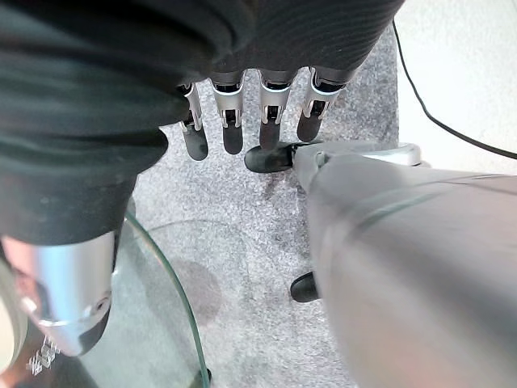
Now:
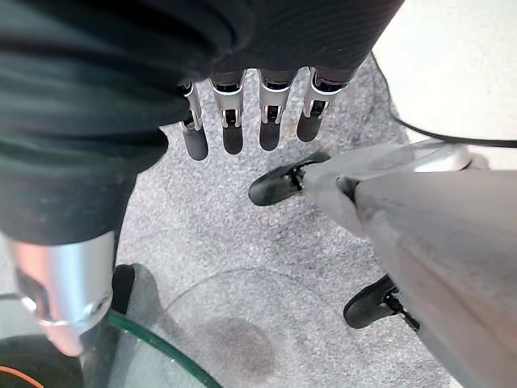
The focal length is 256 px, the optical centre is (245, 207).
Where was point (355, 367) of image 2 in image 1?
[285, 334]
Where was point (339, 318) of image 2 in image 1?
[286, 289]
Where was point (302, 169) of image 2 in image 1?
[298, 147]
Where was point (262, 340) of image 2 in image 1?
[214, 289]
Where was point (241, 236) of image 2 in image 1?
[226, 193]
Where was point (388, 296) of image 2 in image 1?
hidden
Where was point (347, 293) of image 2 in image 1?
[300, 270]
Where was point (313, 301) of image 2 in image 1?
[269, 268]
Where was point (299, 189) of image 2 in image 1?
[290, 165]
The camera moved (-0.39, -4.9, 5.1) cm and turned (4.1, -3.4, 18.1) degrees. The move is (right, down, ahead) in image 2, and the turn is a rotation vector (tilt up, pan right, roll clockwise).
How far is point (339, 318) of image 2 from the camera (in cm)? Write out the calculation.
Same point in image 1: (286, 289)
Lens distortion: small
Corrected for the turn = (286, 289) rotated by (-4.1, 3.4, -18.1) degrees = (330, 291)
Disparity in y = 291 - 318 = -27 px
Pixels from centre = 291 - 207 = 84 px
Depth = (focal length * move down - pixels from centre * move ahead) / disparity = (256 * (-4.9) - 84 * 5.1) / (-27) = (-1254.4 - 428.4) / (-27) = -1682.8 / (-27) = 62.3 cm
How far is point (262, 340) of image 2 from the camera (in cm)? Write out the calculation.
Same point in image 1: (214, 289)
Lens distortion: small
Corrected for the turn = (214, 289) rotated by (-4.1, 3.4, -18.1) degrees = (259, 313)
Disparity in y = 313 - 340 = -27 px
Pixels from centre = 313 - 207 = 106 px
Depth = (focal length * move down - pixels from centre * move ahead) / disparity = (256 * (-4.9) - 106 * 5.1) / (-27) = (-1254.4 - 540.6) / (-27) = -1795 / (-27) = 66.5 cm
